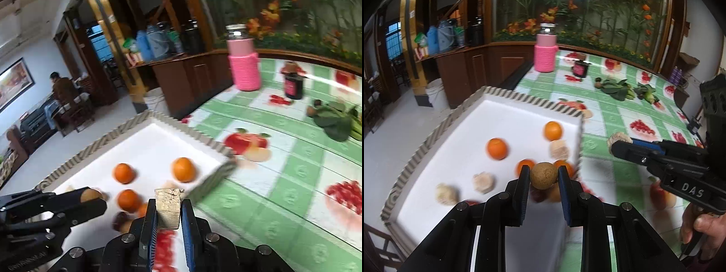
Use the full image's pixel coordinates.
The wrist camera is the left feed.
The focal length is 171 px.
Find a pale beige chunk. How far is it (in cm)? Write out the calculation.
Position in the image: (169, 207)
Endpoints: (155, 208), (180, 208)
Span in pixels = 180 − 155 = 25 px
Physical span ≈ 1.6 cm
Depth = focal length × physical span ÷ span in pixels = 171 × 1.6 ÷ 25 = 10.9 cm
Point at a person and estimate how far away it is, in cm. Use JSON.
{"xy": [63, 89], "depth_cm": 246.1}
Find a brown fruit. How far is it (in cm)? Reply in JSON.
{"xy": [90, 195], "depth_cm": 16.3}
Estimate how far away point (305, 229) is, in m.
0.133
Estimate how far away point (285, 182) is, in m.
0.186
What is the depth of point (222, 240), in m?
0.075
